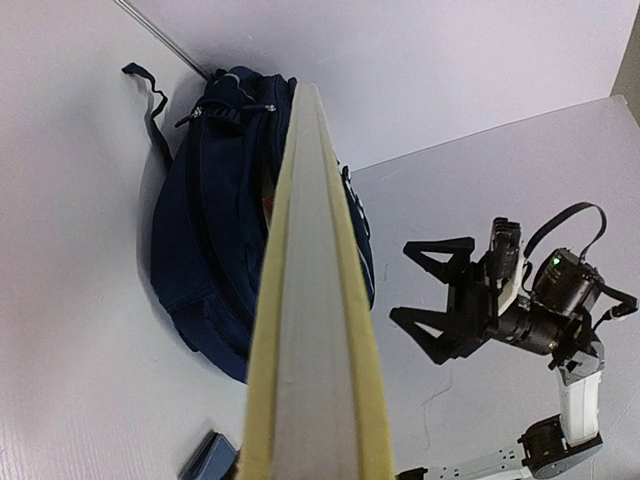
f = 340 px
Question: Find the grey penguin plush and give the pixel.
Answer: Not visible.

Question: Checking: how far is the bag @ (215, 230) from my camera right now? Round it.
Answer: 0.29m.

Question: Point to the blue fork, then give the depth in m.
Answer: No blue fork visible.

